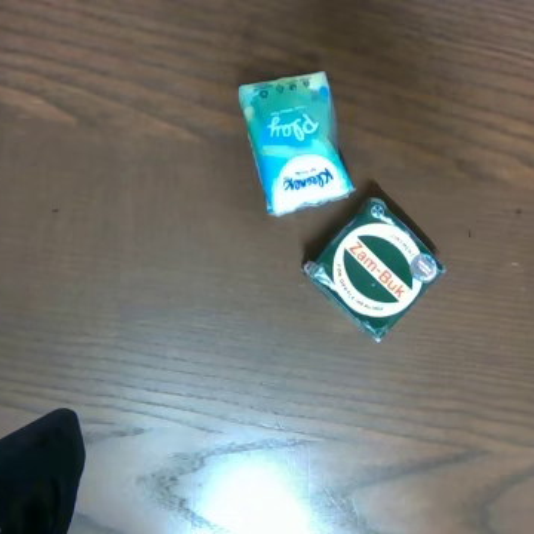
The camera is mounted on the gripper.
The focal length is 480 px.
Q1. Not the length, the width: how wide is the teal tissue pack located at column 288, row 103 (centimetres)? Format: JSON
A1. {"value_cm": 4.9}

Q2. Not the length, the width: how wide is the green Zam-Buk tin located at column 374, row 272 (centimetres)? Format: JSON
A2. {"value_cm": 6.0}

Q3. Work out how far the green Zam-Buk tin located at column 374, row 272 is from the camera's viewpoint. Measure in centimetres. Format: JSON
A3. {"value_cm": 29.0}

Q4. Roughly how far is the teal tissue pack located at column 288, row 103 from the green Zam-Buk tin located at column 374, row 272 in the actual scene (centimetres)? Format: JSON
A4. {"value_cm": 11.0}

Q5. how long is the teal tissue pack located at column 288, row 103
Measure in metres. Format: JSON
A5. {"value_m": 0.074}

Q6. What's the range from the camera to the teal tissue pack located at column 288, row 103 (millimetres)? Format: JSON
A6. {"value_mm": 274}

